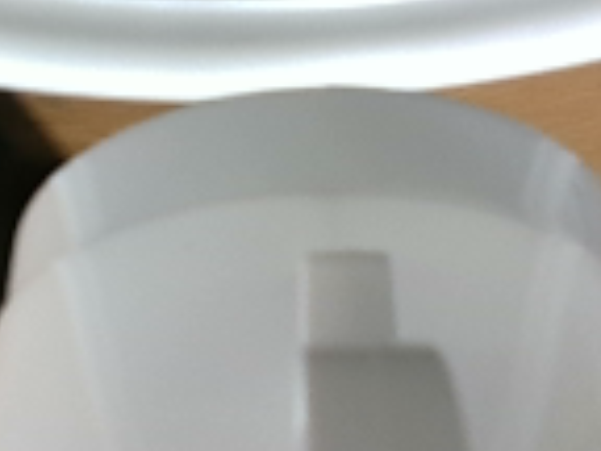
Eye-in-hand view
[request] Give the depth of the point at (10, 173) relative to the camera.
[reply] 52.0 cm
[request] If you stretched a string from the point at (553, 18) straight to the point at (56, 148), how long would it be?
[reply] 41.0 cm
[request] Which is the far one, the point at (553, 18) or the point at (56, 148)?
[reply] the point at (56, 148)
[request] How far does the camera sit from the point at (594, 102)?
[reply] 56.7 cm
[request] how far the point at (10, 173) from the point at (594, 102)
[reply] 25.5 cm
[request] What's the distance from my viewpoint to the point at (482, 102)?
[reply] 56.3 cm
